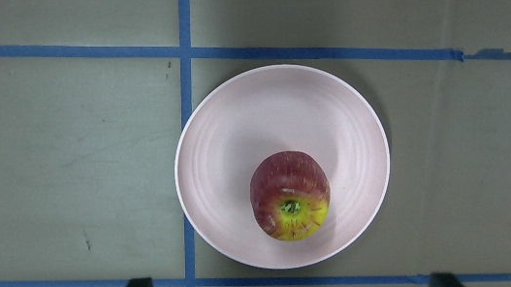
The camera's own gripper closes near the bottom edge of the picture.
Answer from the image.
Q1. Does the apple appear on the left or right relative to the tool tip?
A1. For the apple, it's right.

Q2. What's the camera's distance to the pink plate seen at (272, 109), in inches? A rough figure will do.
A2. Its depth is about 17 inches.

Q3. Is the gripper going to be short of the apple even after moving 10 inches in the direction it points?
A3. no

